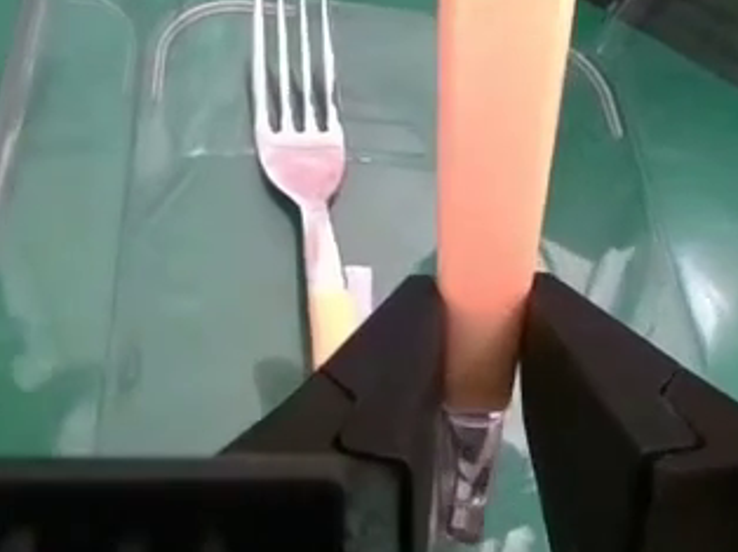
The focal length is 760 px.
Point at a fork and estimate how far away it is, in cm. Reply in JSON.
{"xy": [299, 144], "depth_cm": 21.2}
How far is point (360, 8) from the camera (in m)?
0.249
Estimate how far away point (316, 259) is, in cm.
19.3
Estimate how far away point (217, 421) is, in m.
0.174
